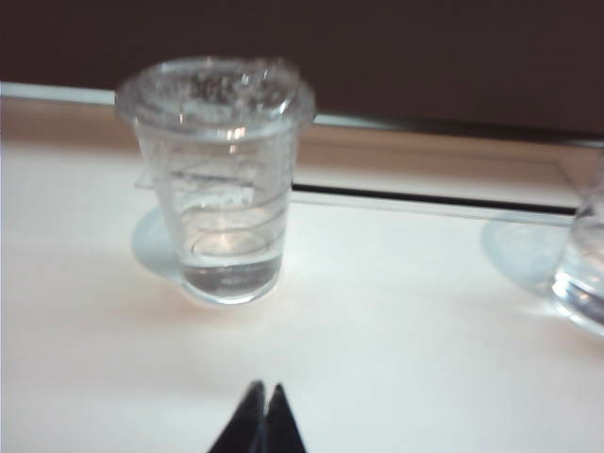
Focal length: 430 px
alignment offset from the tool axis to the cup at (219, 123): 3 centimeters to the left and 3 centimeters up
the cup at (219, 123) approach depth from the gripper tips: 12 centimeters
